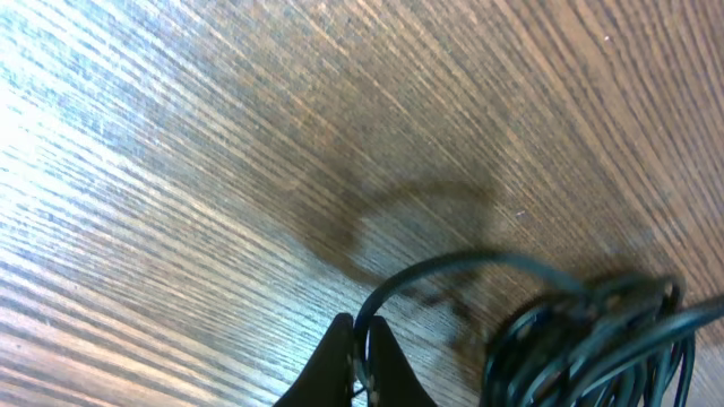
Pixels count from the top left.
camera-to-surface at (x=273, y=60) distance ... 81 mm
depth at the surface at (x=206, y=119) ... 83 mm
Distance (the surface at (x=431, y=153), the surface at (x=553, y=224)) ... 53 mm
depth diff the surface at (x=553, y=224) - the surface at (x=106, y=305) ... 24 mm
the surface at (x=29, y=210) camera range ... 82 mm
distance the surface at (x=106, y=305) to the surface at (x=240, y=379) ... 46 mm
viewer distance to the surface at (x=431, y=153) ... 99 mm
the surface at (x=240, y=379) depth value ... 117 mm
